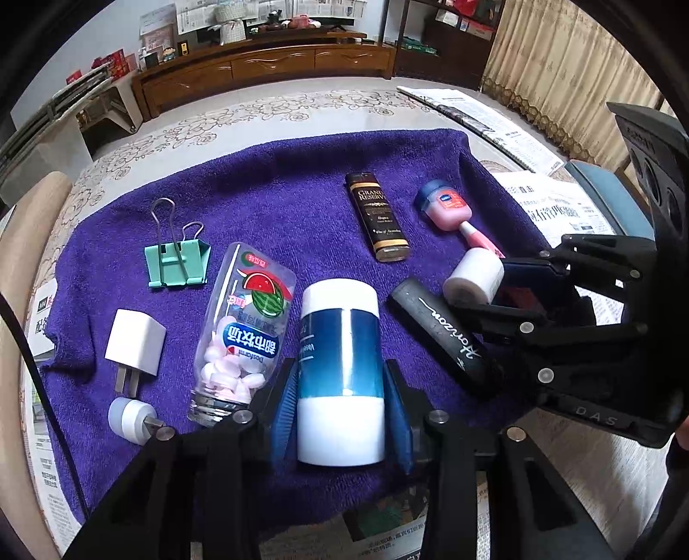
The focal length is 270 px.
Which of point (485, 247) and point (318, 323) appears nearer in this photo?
point (318, 323)

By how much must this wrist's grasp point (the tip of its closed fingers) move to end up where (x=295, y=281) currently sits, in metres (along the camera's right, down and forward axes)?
(-0.023, -0.044, 0.004)

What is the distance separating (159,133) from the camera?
0.814 ft

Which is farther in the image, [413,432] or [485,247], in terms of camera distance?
[485,247]

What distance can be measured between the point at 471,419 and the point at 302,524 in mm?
99

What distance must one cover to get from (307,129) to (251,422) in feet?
0.914

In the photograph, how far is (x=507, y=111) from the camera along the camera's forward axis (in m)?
1.576

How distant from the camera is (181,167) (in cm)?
20.6

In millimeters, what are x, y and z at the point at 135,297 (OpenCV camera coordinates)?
(-134, -1, 135)

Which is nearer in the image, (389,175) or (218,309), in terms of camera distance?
(218,309)

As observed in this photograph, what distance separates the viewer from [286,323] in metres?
0.125

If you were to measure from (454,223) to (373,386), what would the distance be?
128 millimetres

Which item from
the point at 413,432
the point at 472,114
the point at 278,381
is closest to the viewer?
the point at 413,432

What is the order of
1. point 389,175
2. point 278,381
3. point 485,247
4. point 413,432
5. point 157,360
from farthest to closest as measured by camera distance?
point 389,175, point 485,247, point 157,360, point 278,381, point 413,432

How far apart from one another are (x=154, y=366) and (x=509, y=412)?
197 millimetres

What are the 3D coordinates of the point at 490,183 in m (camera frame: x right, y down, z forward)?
(0.116, -0.090, 0.167)

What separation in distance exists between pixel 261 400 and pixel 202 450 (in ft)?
0.094

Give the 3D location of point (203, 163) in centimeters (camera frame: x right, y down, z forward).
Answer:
(-9.7, -9.6, 15.1)

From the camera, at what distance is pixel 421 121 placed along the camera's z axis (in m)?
0.275

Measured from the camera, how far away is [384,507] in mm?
100

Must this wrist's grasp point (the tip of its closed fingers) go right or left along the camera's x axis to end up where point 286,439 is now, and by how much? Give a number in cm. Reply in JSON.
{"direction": "left", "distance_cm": 1.8}

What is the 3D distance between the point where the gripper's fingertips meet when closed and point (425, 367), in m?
0.045

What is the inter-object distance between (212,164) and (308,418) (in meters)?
0.170

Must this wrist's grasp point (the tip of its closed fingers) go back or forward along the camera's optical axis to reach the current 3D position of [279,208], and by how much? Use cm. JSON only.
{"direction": "forward", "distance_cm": 4.2}

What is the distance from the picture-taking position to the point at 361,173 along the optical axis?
184mm

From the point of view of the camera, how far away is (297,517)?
89mm

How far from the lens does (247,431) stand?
71 millimetres
